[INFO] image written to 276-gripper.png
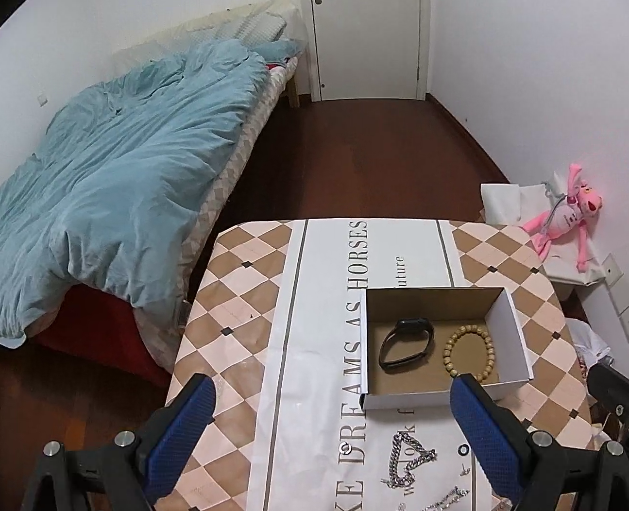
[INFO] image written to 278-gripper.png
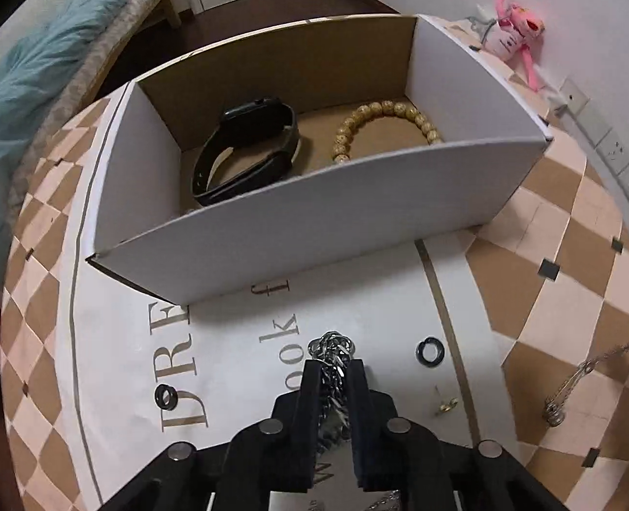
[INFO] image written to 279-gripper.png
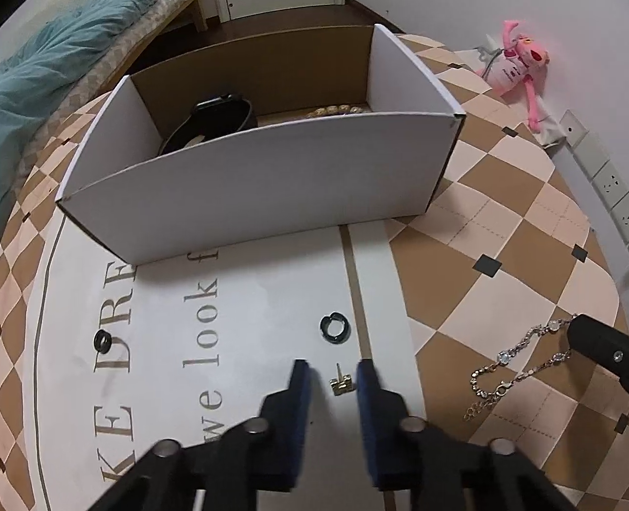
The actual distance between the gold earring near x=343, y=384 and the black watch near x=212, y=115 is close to 188 mm.
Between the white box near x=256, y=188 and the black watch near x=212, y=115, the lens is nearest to the white box.
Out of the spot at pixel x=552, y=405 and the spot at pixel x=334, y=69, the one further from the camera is the spot at pixel x=334, y=69.
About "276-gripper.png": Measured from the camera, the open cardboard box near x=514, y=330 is 272 mm away.
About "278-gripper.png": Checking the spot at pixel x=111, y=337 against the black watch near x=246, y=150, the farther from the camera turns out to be the black watch near x=246, y=150.
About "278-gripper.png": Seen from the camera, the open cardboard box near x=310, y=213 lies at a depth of 100 mm.
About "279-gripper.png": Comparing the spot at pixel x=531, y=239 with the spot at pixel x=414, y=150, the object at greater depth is the spot at pixel x=531, y=239.
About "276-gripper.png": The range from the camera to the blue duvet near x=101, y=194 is 396 mm.
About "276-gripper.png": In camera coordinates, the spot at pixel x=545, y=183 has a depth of 856 mm.
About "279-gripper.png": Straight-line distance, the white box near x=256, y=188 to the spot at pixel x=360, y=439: 117 mm.
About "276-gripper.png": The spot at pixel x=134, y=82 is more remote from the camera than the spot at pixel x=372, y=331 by 1019 mm.
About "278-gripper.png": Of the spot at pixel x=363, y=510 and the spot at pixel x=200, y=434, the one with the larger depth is the spot at pixel x=200, y=434.
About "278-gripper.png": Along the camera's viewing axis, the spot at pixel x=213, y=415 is 123 mm out.
